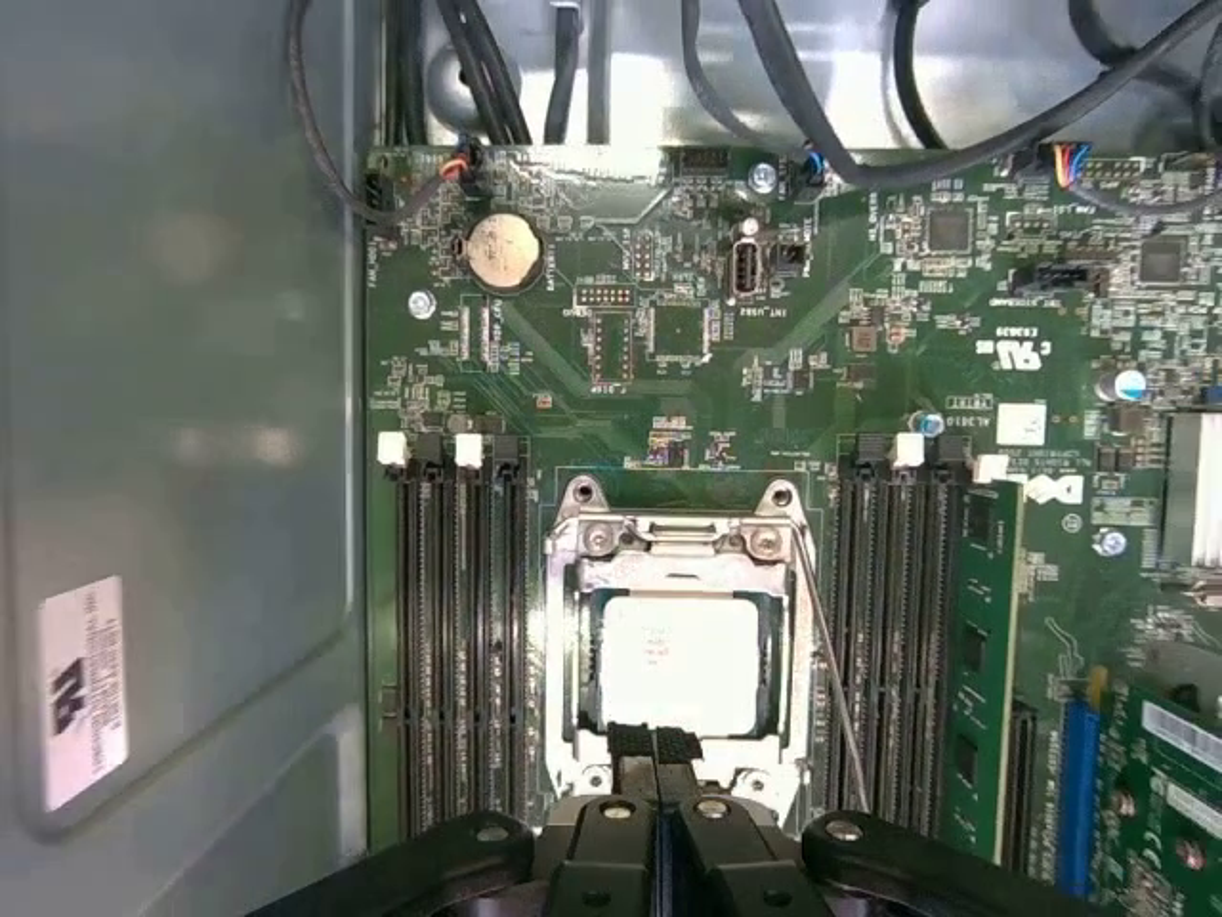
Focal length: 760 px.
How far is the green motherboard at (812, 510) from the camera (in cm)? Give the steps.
Real size: about 23.1 cm
Edge pixels: (367, 489), (1189, 529)
Size in the image = sqrt((1189 - 367)^2 + (529 - 489)^2) = 823 px
Distance = focal length * real size / size in the image = 760 * 23.1 / 823 = 21.3 cm
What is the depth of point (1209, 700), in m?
0.172
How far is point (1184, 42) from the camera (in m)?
0.201
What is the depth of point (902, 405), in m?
0.214
